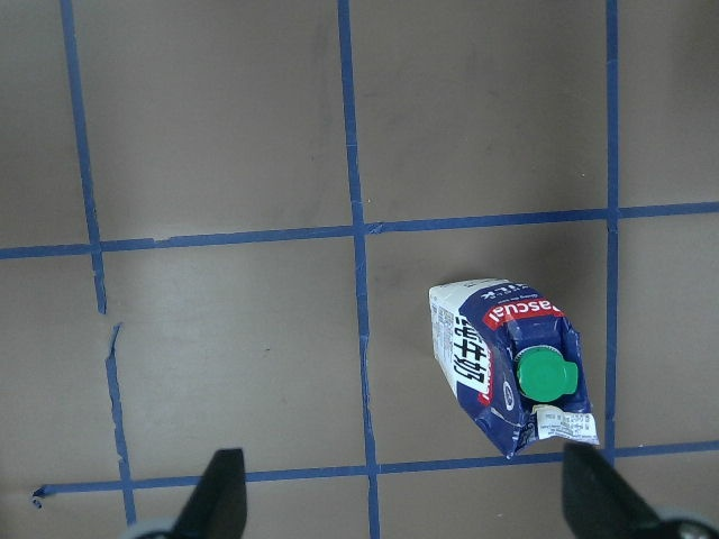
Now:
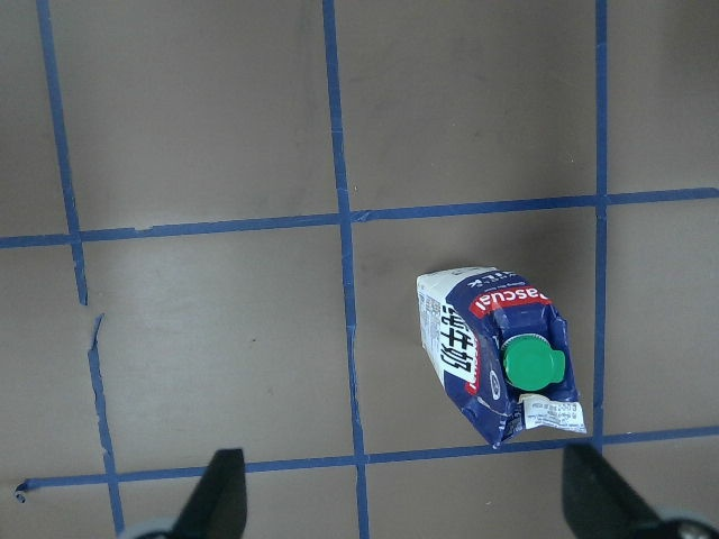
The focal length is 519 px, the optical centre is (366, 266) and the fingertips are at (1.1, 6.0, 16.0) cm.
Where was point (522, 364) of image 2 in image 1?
[535, 375]
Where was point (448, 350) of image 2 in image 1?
[461, 361]
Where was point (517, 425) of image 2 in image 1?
[530, 435]
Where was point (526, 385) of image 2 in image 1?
[539, 396]
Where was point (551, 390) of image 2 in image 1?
[563, 401]
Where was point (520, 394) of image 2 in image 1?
[533, 405]
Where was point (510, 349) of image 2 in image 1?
[523, 361]
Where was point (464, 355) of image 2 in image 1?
[477, 366]
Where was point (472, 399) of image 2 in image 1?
[485, 409]
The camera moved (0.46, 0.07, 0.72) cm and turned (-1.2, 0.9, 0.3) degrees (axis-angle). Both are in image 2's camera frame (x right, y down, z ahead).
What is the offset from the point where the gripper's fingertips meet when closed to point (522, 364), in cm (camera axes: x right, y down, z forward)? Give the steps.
In image 1: (535, 375)
Lens distortion: small
Corrected for the turn = (535, 375) rotated by (1.2, -0.9, -0.3) degrees = (526, 362)
Shift in x = 526 - 522 = 4 px, too small to triangulate
Depth ≈ 30.3 cm
Right of the camera = (x - centre x) * depth / focal length = (522 - 366) * 30.3 / 519 = 9.1 cm
Down from the camera = (y - centre y) * depth / focal length = (364 - 266) * 30.3 / 519 = 5.7 cm
From the fingertips = (right, down, depth) - fingertips = (9.1, 5.7, 30.3) - (1.1, 6.0, 16.0) = (8.0, -0.3, 14.3) cm
Would closing now pinch that exact spot? no
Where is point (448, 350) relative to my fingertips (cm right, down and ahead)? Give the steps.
In image 1: (461, 361)
Lens distortion: small
Corrected for the turn = (461, 361) rotated by (1.2, -0.9, -0.3) degrees = (453, 349)
Shift in x = 453 - 448 = 5 px, too small to triangulate
Depth ≈ 38.1 cm
Right of the camera = (x - centre x) * depth / focal length = (448 - 366) * 38.1 / 519 = 6.0 cm
Down from the camera = (y - centre y) * depth / focal length = (350 - 266) * 38.1 / 519 = 6.2 cm
From the fingertips = (right, down, depth) - fingertips = (6.0, 6.2, 38.1) - (1.1, 6.0, 16.0) = (4.9, 0.2, 22.1) cm
Would closing now pinch that exact spot? no
